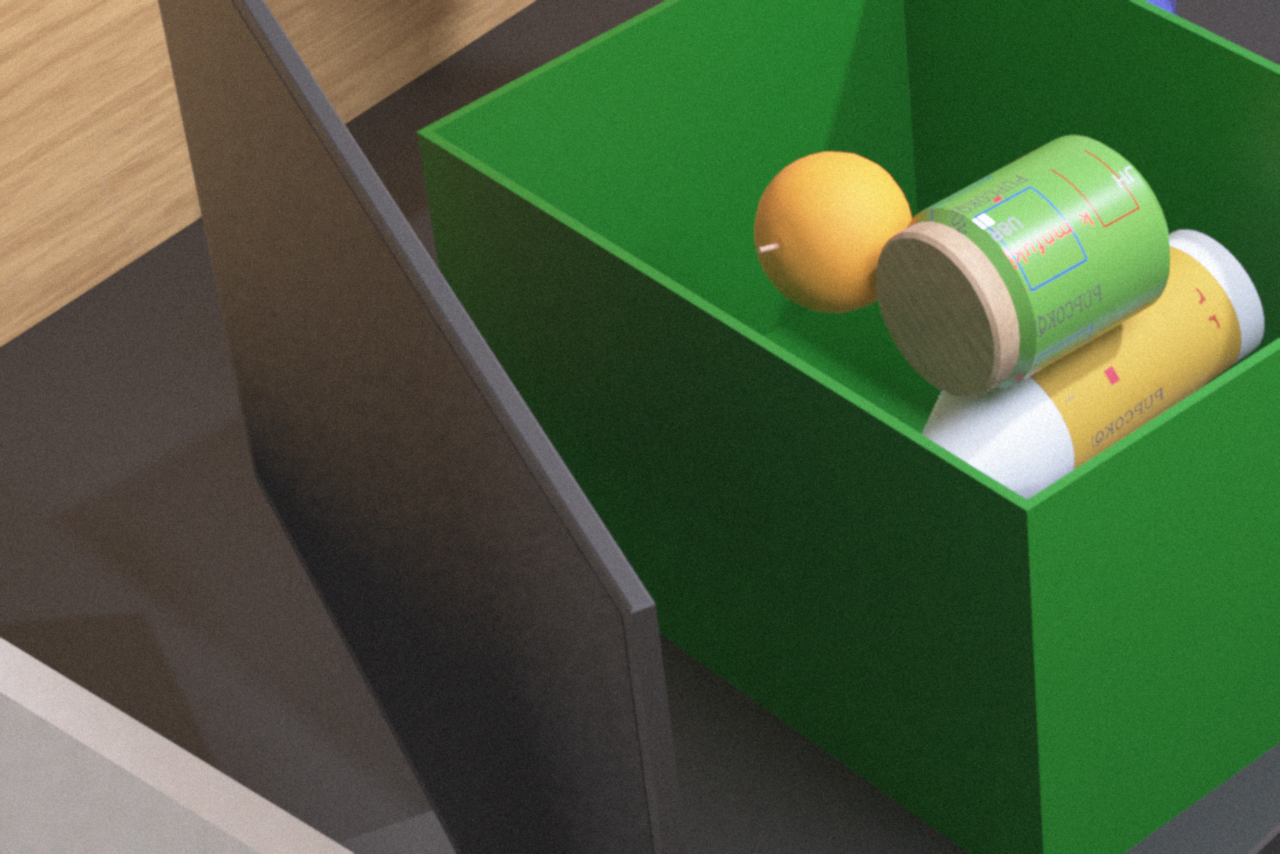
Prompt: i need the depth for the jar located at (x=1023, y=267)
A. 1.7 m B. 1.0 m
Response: A. 1.7 m

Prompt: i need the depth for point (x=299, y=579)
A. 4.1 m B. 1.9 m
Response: B. 1.9 m

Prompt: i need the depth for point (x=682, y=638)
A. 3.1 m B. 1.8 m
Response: B. 1.8 m

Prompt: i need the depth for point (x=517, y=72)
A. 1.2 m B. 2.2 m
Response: B. 2.2 m

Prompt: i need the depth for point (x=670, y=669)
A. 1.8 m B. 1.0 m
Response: A. 1.8 m

